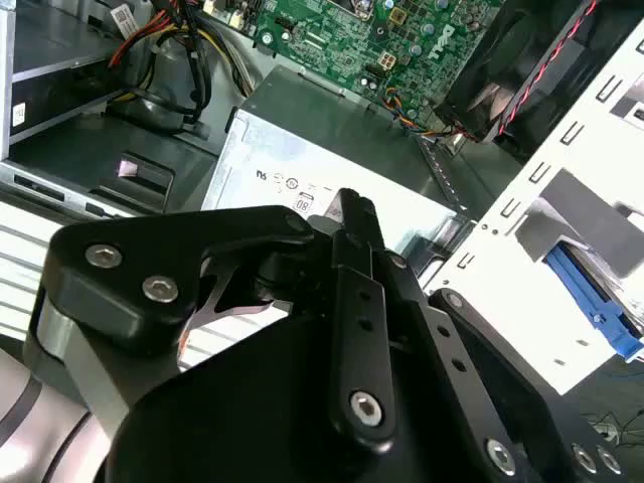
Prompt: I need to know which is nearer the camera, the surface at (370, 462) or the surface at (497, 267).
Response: surface at (370, 462)

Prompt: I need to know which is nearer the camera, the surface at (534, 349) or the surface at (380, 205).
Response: surface at (380, 205)

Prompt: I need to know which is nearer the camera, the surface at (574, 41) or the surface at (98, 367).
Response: surface at (98, 367)

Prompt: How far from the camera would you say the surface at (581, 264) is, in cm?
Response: 34.0

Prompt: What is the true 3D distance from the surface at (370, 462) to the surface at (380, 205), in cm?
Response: 17.3

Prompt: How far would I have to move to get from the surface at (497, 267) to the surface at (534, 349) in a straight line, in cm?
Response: 14.9

